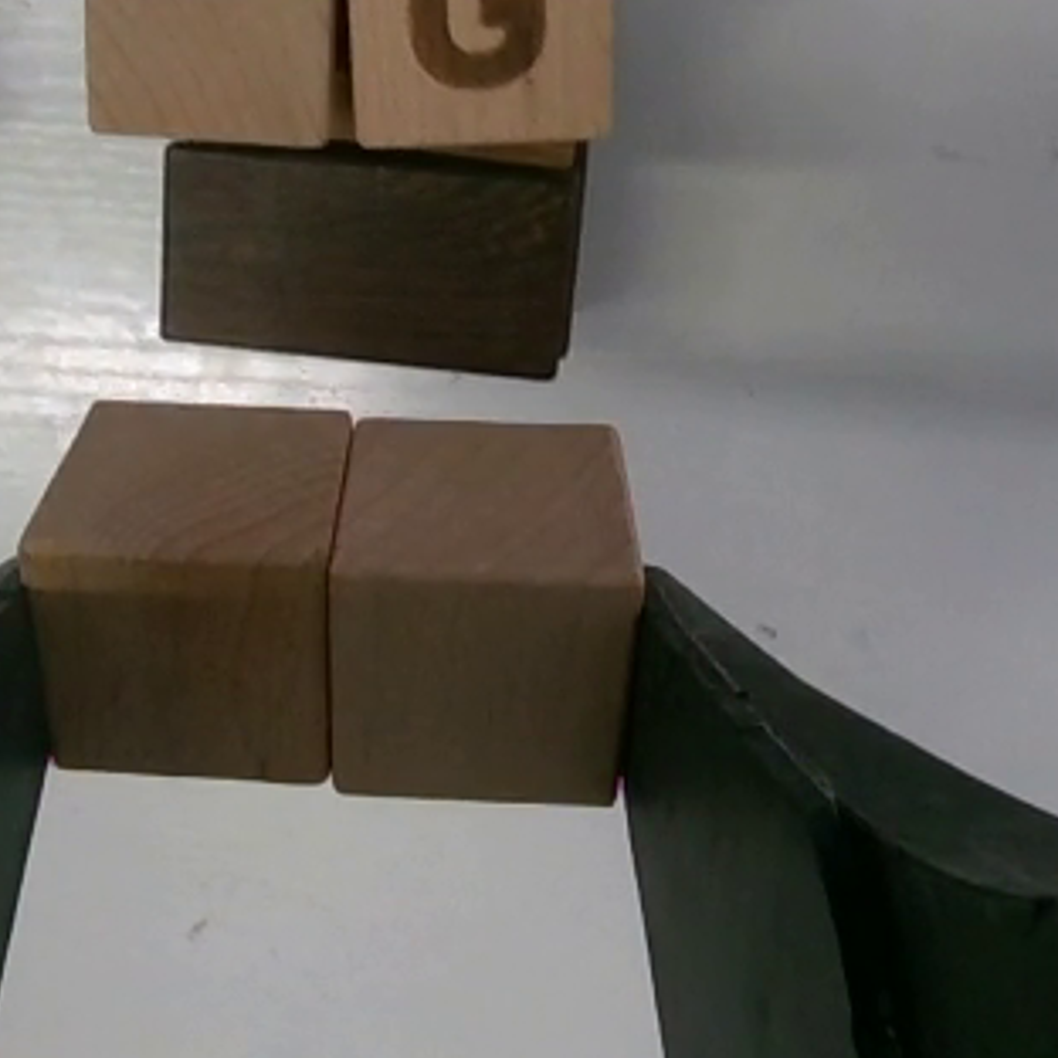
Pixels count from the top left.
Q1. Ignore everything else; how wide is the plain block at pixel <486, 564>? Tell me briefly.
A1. Just about 30 millimeters.

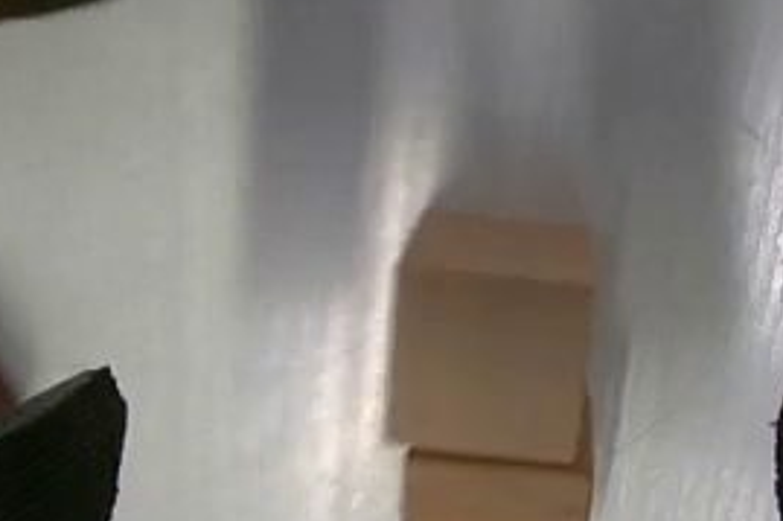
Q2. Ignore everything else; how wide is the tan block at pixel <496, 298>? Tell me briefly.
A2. Just about 28 millimeters.

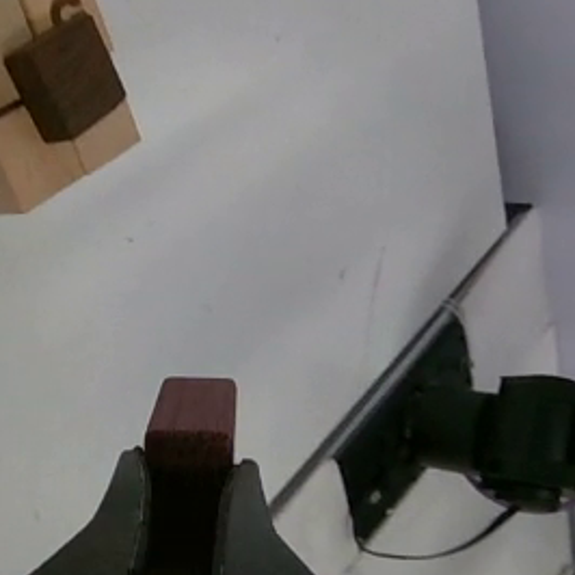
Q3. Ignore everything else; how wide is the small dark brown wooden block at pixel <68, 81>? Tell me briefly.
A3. Just about 31 millimeters.

